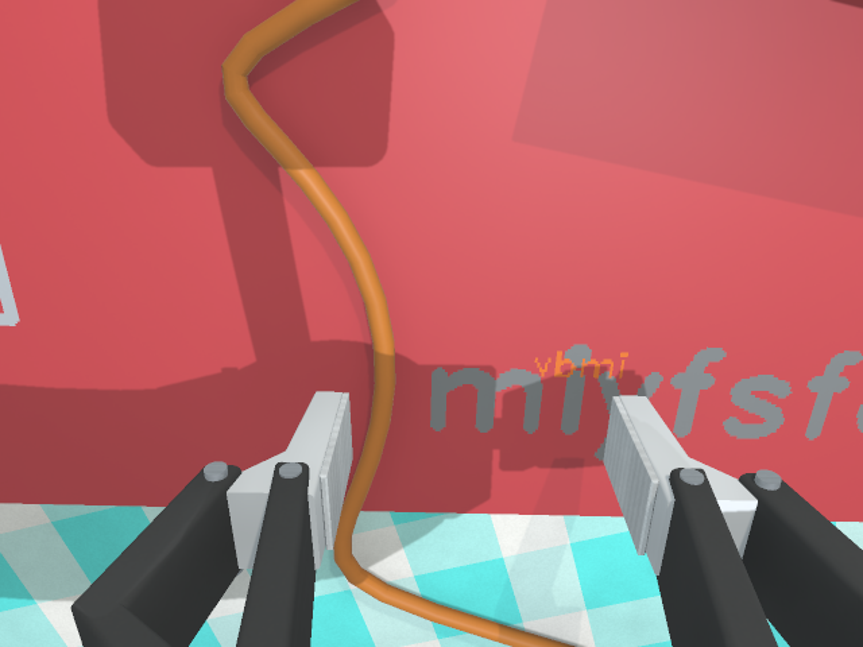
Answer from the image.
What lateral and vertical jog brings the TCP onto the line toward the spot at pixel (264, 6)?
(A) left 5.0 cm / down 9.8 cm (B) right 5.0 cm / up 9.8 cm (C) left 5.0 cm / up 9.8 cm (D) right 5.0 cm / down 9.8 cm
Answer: C
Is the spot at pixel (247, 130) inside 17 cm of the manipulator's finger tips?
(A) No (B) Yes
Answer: B
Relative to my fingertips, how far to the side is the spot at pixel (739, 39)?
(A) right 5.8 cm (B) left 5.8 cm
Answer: A
